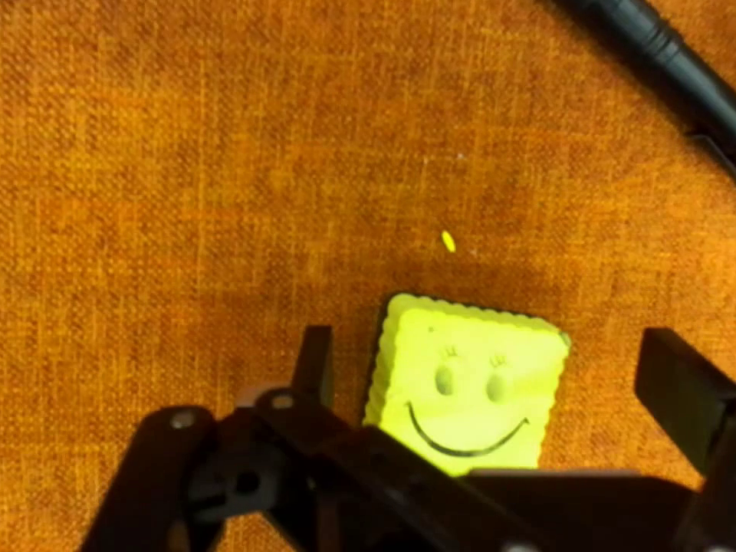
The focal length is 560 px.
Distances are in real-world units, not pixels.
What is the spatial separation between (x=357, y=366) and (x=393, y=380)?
0.073 feet

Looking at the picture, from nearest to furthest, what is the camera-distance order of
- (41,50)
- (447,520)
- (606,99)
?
1. (447,520)
2. (41,50)
3. (606,99)

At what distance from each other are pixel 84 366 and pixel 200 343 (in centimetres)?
3.1

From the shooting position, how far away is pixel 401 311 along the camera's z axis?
5.96 inches

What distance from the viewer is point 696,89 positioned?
15.3cm

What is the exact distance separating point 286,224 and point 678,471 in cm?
16.0

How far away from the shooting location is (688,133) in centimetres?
17.2

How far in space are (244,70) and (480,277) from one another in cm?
9.0

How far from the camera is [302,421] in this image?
109mm

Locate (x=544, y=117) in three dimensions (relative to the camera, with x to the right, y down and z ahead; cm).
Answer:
(5.3, -4.8, 16.8)

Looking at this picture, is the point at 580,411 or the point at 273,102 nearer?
the point at 273,102

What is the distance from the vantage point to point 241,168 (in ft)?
0.51

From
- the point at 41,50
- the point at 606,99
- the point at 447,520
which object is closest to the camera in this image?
the point at 447,520

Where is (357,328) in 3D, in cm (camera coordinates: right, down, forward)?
(-0.3, 1.6, 16.8)

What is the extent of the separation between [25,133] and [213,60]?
0.05 m

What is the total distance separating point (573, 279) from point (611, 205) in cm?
2.6

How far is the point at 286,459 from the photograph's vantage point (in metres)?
0.11

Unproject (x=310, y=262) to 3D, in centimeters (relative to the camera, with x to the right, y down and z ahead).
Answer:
(-1.7, -0.4, 16.3)

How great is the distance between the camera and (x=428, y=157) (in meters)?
0.17

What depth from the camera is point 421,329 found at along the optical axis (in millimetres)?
150

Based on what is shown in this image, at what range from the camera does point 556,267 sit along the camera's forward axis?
17.6 cm

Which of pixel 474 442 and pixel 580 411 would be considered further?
pixel 580 411
